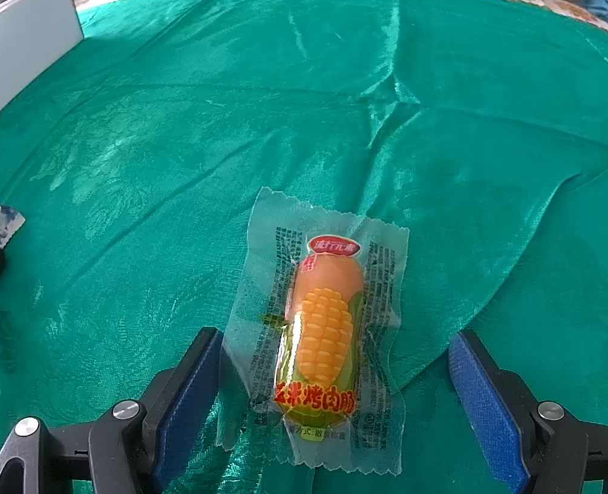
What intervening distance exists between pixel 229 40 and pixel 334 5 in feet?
0.425

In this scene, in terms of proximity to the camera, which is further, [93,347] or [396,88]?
[396,88]

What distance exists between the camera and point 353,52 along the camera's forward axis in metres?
0.255

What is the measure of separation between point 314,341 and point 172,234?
85 mm

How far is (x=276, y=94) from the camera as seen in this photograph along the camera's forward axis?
0.221 meters

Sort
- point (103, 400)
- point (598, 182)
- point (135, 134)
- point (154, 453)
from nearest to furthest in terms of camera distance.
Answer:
point (154, 453) < point (103, 400) < point (598, 182) < point (135, 134)

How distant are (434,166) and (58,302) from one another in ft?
0.613

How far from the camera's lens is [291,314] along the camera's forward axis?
0.120m

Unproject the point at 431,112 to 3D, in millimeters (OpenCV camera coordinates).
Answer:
(73, -79, 198)

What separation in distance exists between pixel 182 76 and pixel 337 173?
0.164m

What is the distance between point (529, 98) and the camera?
0.684ft

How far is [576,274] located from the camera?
127 millimetres

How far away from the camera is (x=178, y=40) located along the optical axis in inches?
11.92

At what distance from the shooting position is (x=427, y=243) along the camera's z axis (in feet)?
0.468

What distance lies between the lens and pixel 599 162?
6.57 inches

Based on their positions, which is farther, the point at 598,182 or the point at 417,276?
the point at 598,182

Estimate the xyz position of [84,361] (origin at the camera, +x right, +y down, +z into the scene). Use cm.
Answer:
(-8.6, 4.4, 12.2)

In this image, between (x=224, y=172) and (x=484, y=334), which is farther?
(x=224, y=172)

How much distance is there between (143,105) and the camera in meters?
0.229

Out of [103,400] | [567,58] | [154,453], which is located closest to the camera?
[154,453]

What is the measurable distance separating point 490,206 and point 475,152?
39 millimetres

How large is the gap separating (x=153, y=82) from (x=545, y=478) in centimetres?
30.8

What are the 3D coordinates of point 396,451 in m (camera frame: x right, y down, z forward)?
(0.027, 0.062, 0.098)
